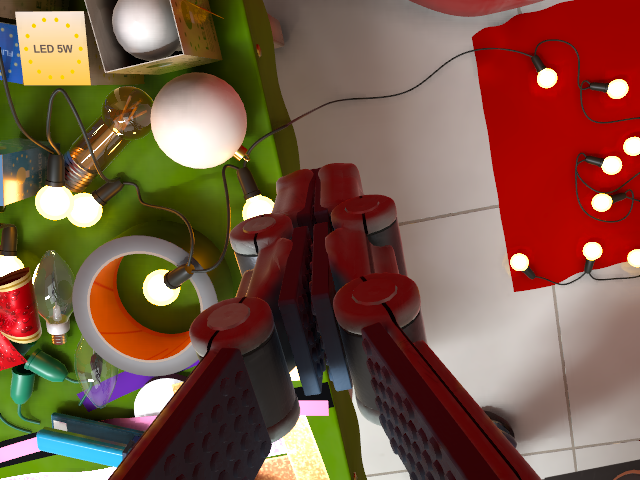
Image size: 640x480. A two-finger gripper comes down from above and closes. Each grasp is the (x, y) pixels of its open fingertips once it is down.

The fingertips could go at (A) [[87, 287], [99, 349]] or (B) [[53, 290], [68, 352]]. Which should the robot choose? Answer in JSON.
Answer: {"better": "B", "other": "misses"}

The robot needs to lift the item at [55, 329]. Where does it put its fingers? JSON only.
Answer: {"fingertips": [[43, 315], [83, 326]]}

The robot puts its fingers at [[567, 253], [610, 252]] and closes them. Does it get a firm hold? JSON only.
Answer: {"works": true}

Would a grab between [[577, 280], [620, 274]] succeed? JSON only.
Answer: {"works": false, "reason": "slips"}

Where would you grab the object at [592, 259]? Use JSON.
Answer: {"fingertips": [[565, 257], [613, 254]]}

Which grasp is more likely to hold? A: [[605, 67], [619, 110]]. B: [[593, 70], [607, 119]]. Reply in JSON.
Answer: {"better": "A", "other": "slips"}

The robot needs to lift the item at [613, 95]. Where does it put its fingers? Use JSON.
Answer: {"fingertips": [[602, 64], [615, 114]]}

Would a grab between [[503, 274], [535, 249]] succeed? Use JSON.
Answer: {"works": true}

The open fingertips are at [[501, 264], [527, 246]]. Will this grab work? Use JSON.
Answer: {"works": true}

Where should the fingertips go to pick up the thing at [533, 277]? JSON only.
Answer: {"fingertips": [[506, 273], [533, 251]]}

